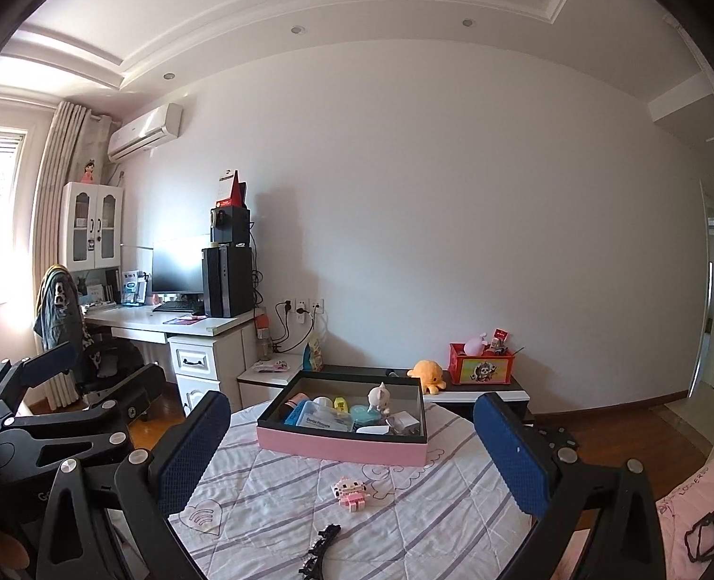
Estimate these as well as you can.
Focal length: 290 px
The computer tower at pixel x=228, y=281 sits one hundred thirty-seven centimetres from the camera.
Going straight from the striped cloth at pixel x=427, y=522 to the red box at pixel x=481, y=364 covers one hundred twenty-two centimetres.
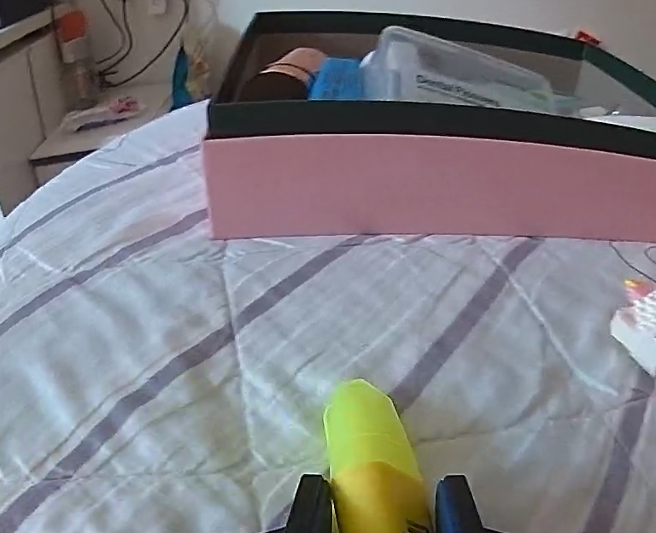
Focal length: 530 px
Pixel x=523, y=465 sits thirteen centimetres from the camera.
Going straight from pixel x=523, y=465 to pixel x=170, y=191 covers twenty centimetres.
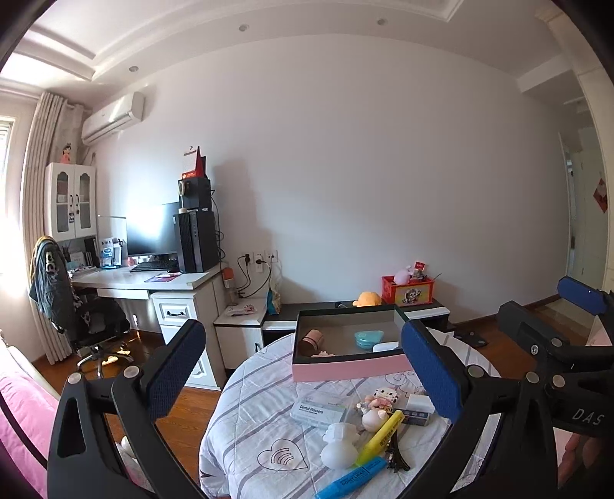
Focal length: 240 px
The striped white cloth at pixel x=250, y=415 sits thirty-two centimetres from the camera.
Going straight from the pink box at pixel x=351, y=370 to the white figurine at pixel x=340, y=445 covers twenty centimetres.
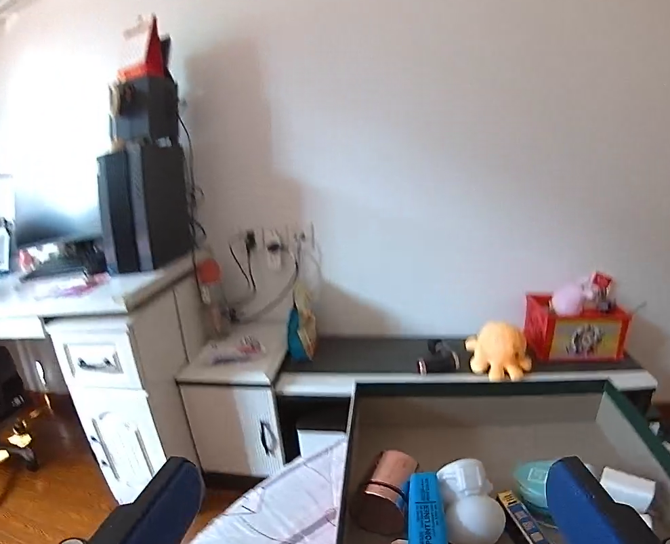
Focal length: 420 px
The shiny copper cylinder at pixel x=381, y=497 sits twenty-six centimetres from the camera.
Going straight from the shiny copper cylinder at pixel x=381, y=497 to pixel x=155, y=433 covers ninety-five centimetres.
